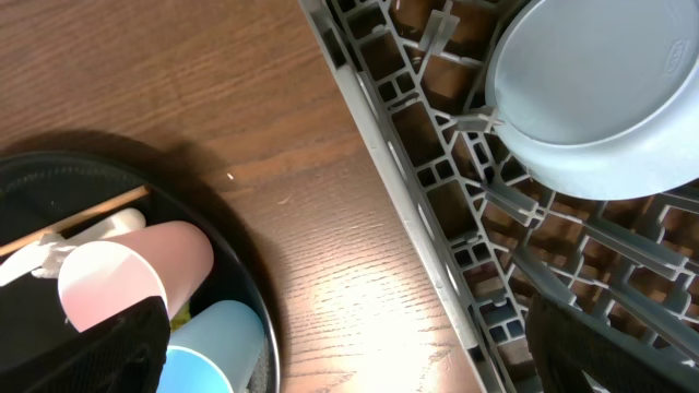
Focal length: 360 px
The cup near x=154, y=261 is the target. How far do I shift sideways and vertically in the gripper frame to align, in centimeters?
Left by 12.1cm; down by 5.9cm
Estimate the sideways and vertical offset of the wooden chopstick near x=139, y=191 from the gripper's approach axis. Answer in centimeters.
Left by 17.1cm; down by 4.7cm
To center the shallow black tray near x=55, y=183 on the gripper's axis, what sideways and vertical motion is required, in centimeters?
Left by 25.6cm; down by 4.8cm
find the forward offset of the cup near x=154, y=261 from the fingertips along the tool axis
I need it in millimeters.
111mm
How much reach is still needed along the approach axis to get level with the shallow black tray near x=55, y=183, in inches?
8.2in
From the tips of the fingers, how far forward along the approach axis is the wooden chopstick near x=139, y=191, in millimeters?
191mm
